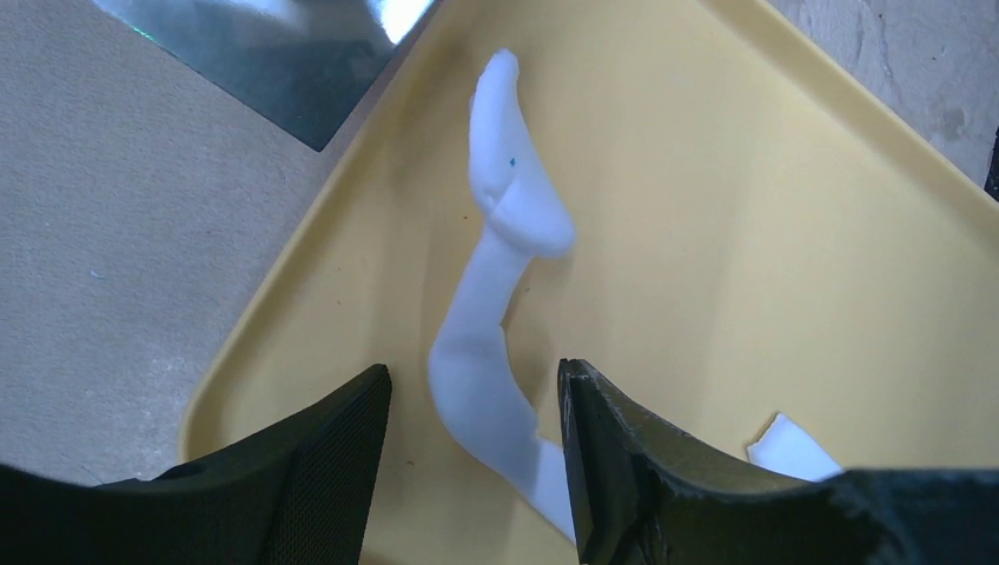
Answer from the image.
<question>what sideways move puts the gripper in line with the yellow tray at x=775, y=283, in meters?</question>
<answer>0.10 to the right</answer>
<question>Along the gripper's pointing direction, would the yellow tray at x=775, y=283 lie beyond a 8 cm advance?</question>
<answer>No</answer>
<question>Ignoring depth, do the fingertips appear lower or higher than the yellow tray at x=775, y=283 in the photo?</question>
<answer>Lower</answer>
